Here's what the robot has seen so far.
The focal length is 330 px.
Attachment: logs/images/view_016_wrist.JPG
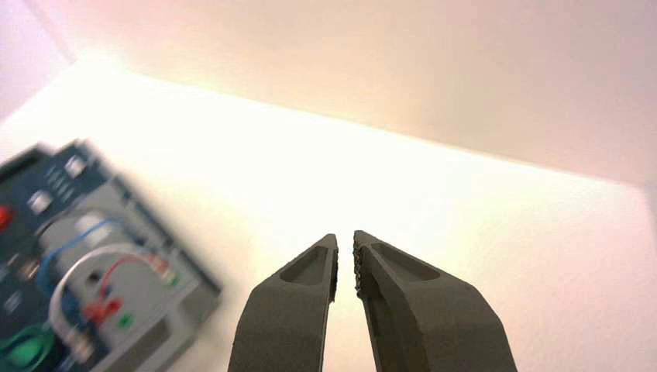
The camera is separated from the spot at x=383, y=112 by 551 millimeters.
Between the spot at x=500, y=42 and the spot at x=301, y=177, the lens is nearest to the spot at x=500, y=42.
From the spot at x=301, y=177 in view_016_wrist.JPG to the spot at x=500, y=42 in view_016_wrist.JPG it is 329 millimeters.
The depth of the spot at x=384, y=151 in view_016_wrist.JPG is 559 millimeters.
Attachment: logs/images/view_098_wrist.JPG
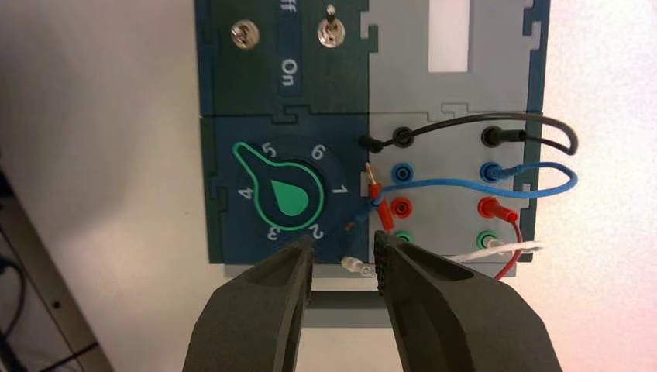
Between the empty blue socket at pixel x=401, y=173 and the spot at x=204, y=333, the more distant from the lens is the empty blue socket at pixel x=401, y=173.
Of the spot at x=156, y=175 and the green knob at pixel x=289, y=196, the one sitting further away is the spot at x=156, y=175.
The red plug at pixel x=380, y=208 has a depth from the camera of 210 millimeters.
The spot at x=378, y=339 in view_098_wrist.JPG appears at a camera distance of 322 millimeters.
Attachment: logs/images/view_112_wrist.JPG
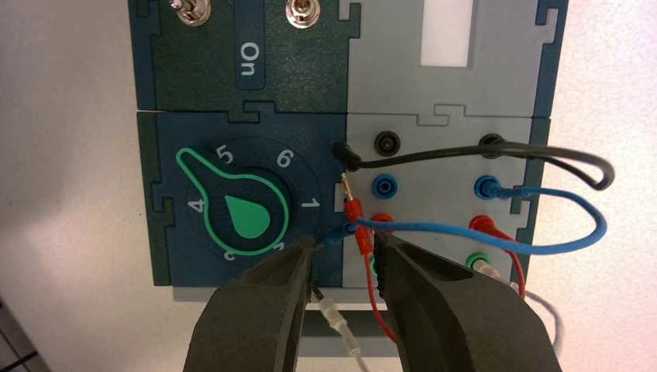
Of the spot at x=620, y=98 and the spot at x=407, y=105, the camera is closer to the spot at x=407, y=105.
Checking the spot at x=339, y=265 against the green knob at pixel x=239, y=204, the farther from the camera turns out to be the spot at x=339, y=265.
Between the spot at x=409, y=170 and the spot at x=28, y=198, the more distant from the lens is the spot at x=28, y=198.
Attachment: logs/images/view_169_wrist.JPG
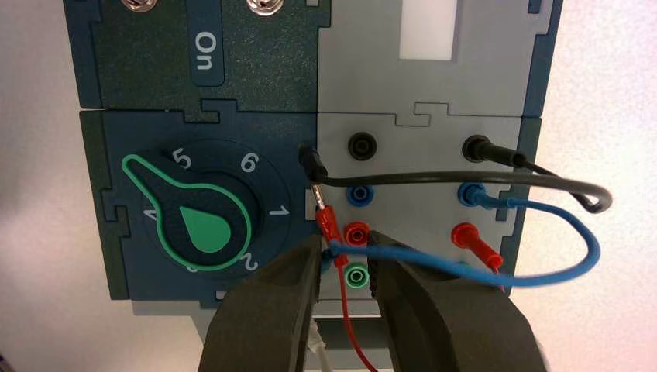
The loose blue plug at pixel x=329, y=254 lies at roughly 167 millimeters from the camera.
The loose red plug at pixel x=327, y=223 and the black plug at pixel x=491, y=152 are 81 millimeters apart.
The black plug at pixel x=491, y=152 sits 142 millimeters from the camera.
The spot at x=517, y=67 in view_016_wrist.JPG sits 420 millimeters from the camera.
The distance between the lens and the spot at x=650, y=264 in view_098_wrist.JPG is 302 millimeters.
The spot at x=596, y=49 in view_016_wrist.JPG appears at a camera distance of 376 millimeters.
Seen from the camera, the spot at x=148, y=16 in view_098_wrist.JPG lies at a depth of 291 millimeters.
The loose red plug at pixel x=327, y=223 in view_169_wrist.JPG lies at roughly 161 millimeters from the camera.
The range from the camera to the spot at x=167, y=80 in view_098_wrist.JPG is 297 millimeters.
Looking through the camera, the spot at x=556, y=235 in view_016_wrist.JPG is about 460 millimeters away.
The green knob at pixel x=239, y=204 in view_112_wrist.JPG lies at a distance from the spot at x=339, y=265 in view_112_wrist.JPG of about 69 millimeters.
